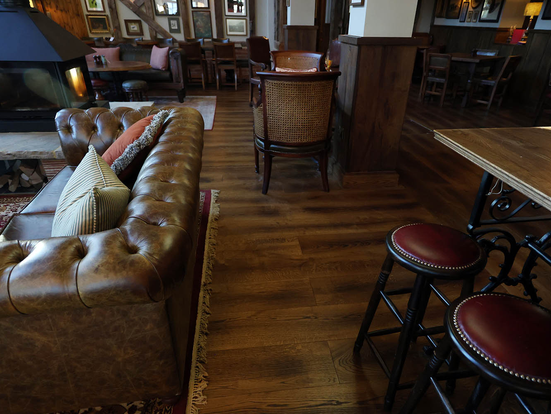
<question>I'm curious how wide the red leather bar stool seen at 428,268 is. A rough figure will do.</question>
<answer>0.3 meters</answer>
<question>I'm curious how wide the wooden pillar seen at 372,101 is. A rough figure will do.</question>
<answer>0.5 meters</answer>
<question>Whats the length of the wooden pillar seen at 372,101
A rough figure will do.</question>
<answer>1.1 meters</answer>
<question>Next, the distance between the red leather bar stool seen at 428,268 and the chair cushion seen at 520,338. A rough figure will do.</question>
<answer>0.4 meters</answer>
